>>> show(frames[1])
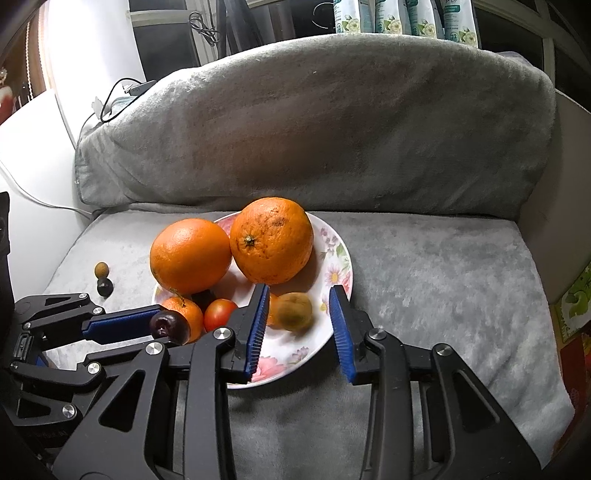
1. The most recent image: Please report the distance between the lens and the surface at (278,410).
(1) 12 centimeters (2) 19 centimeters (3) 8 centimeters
1
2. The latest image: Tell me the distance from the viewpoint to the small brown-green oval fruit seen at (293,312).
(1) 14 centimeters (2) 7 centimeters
1
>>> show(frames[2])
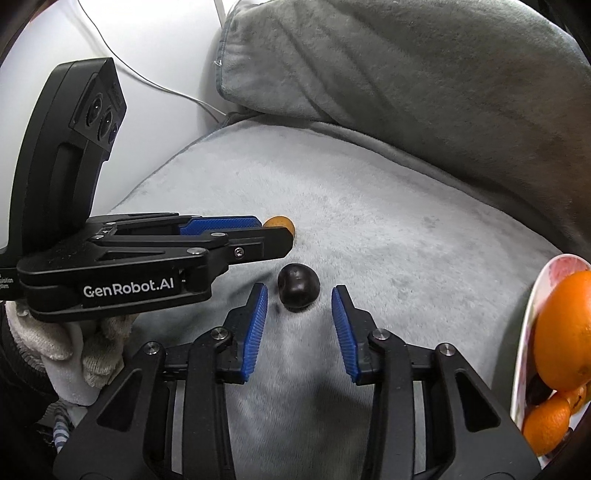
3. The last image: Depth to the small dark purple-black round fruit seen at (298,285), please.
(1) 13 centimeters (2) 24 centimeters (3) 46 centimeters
1
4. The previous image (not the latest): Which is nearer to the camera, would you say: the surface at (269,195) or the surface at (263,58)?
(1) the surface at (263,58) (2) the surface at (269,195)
1
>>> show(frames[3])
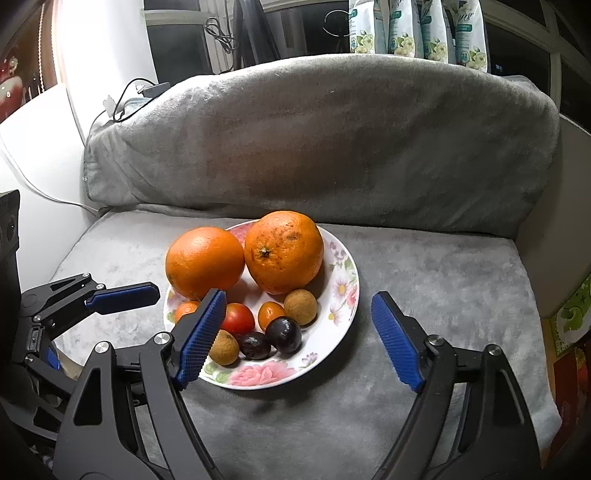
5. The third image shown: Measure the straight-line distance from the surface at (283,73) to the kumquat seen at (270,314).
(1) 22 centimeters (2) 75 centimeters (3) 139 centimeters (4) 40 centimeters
1
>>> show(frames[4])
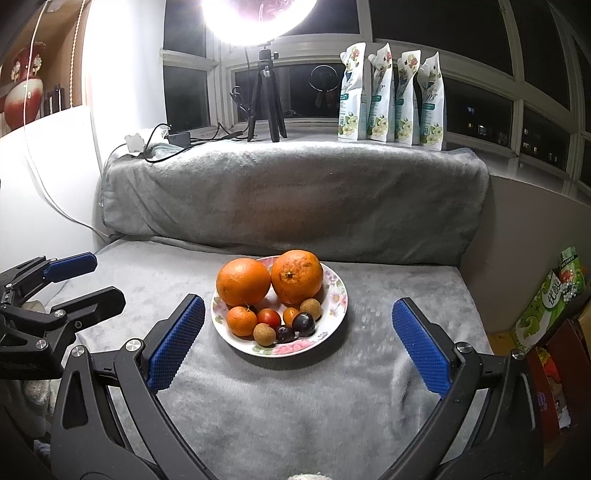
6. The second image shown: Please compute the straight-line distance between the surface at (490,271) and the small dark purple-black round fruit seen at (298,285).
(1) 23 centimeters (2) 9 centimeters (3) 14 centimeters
3
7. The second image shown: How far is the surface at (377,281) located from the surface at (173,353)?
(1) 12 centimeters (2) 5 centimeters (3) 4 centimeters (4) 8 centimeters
1
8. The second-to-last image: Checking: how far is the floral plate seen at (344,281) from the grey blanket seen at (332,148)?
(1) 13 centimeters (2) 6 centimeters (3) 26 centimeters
1
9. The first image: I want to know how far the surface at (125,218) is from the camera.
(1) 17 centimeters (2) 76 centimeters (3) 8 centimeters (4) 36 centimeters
4
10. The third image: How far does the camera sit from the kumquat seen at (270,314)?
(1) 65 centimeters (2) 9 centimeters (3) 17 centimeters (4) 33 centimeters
3
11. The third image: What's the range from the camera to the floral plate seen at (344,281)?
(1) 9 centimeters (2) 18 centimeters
2
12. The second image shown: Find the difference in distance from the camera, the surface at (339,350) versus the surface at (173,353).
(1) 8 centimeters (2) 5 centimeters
2
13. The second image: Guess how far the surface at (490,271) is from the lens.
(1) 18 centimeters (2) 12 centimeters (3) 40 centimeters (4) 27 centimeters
2
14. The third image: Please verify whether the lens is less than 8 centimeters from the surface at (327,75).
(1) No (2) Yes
1
